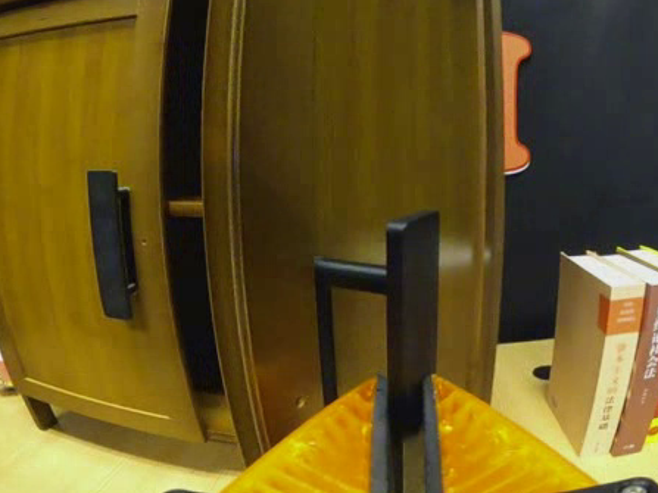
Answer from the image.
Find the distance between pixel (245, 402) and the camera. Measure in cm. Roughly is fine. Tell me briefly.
That's 17 centimetres.

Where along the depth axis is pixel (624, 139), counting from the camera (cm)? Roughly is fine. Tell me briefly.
About 83 centimetres.

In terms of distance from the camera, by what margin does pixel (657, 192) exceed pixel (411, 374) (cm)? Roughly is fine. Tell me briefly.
Approximately 70 centimetres.

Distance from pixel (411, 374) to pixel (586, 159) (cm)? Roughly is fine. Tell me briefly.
My estimate is 91 centimetres.

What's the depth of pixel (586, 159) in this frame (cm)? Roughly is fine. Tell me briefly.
Somewhere near 86 centimetres.

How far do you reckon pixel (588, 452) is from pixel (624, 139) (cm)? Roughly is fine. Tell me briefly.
Around 72 centimetres, point to point.

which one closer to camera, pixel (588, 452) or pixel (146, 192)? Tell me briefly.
Pixel (146, 192), it seems.

